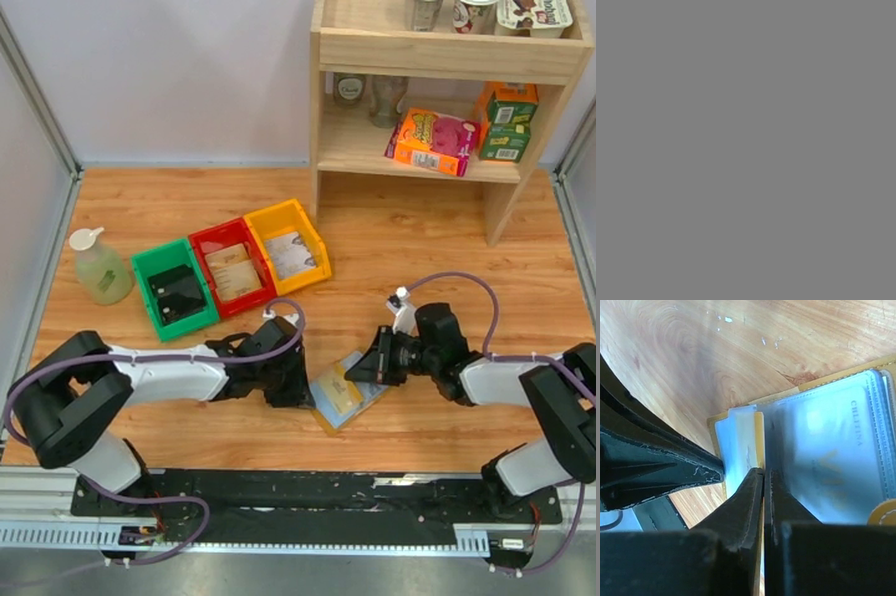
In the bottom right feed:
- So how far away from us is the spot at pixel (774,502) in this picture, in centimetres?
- The spot at pixel (774,502) is at a depth of 9.7cm.
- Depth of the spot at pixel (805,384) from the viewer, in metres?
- The depth of the spot at pixel (805,384) is 0.148m.
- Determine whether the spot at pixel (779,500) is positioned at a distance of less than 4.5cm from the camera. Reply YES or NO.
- NO
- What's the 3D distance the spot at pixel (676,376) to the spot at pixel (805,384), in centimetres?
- Going straight from the spot at pixel (676,376) to the spot at pixel (805,384) covers 15.7cm.
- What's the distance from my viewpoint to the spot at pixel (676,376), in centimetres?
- Relative to the camera, the spot at pixel (676,376) sits at a depth of 27.2cm.
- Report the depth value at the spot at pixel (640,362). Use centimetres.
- In this image, the depth of the spot at pixel (640,362) is roughly 34.5cm.
